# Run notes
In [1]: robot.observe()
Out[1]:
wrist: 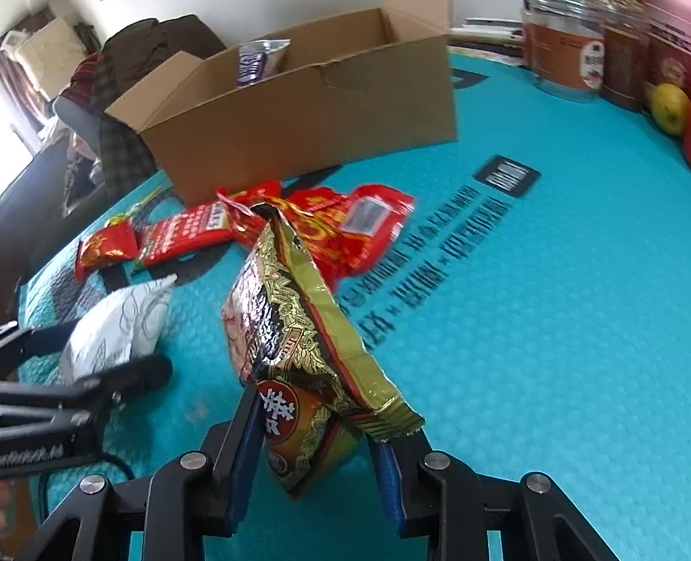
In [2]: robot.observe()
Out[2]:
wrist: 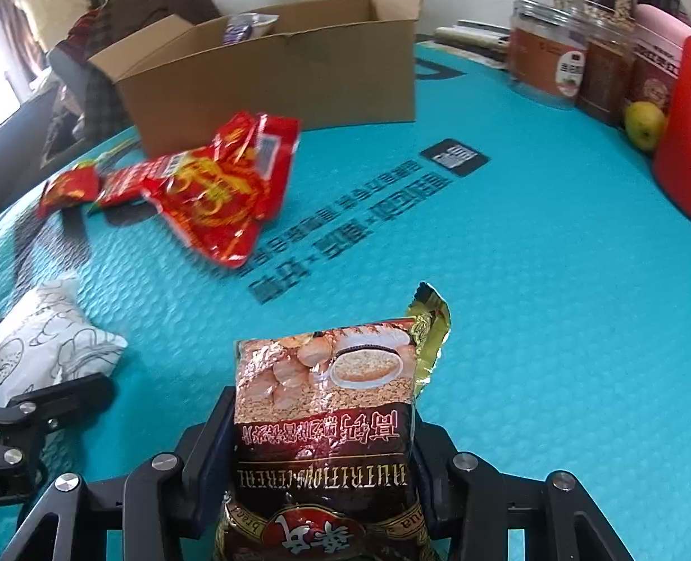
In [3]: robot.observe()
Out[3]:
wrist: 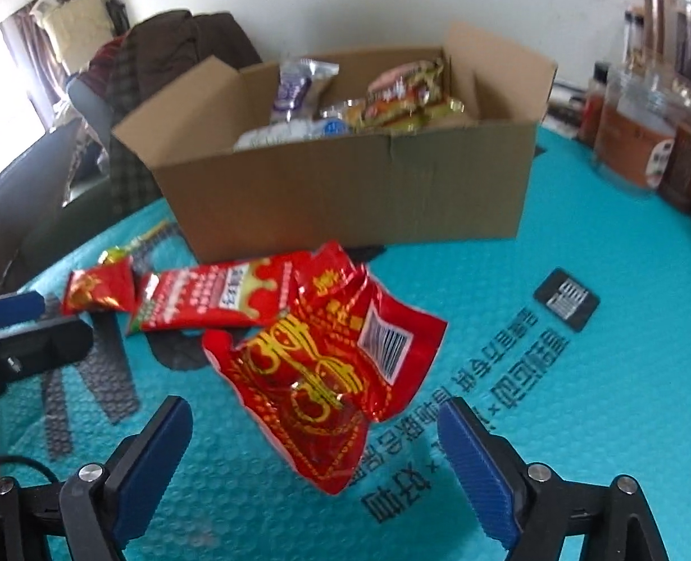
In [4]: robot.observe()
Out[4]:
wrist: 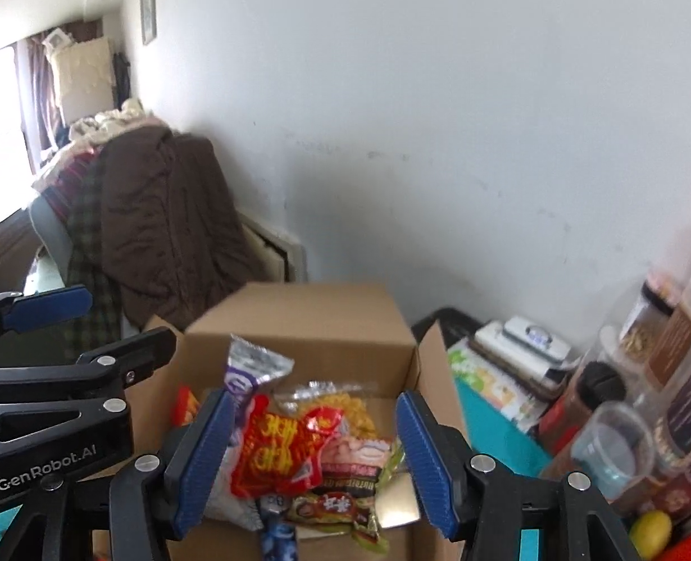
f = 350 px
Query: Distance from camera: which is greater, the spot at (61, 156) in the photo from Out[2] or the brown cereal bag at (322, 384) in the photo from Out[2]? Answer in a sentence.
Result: That would be the spot at (61, 156) in the photo from Out[2].
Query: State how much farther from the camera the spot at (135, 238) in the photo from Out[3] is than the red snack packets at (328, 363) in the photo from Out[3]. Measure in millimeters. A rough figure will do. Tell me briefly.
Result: by 118 mm
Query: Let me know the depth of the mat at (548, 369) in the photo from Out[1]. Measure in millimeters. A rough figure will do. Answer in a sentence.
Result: It's 129 mm away.
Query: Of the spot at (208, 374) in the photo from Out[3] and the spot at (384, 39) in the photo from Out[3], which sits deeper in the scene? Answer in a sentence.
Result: The more distant is the spot at (384, 39) in the photo from Out[3].
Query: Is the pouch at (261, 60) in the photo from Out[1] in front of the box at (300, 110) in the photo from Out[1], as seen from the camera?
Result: no
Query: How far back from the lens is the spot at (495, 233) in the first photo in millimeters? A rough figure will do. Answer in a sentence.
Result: It's 181 mm away.
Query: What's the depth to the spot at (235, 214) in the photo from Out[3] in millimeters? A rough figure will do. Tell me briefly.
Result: 207 mm from the camera.
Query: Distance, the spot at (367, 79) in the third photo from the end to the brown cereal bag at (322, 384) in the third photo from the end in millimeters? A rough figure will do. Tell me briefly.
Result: Looks like 223 mm.
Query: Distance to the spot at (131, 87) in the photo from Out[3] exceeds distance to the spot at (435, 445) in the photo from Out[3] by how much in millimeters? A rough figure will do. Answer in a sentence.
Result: The spot at (131, 87) in the photo from Out[3] is 416 mm farther back.
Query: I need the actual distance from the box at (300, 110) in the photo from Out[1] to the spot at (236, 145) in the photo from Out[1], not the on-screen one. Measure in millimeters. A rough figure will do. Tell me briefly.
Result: Roughly 54 mm in a straight line.
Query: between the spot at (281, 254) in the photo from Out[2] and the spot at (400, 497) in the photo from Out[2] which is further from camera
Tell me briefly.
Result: Probably the spot at (281, 254) in the photo from Out[2].
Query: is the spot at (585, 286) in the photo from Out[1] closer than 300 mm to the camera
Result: yes
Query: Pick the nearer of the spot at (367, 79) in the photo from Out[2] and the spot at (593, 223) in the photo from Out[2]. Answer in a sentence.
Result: Pretty sure it's the spot at (593, 223) in the photo from Out[2].
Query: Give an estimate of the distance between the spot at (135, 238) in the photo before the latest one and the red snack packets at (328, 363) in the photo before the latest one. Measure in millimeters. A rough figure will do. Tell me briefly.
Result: 223 mm
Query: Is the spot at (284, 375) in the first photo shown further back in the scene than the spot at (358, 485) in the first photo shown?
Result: no
